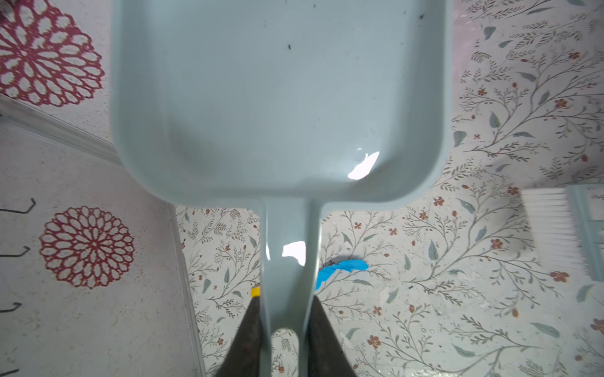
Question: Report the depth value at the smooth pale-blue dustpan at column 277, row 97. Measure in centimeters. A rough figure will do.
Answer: I'd say 9 centimeters.

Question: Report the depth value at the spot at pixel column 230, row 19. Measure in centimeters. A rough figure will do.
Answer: I'd say 9 centimeters.

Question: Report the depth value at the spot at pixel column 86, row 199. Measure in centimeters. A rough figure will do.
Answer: I'd say 48 centimeters.

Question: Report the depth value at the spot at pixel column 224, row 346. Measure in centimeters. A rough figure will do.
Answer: I'd say 45 centimeters.

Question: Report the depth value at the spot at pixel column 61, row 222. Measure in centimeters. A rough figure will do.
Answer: I'd say 42 centimeters.

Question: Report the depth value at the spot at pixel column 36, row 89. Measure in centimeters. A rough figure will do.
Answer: I'd say 41 centimeters.

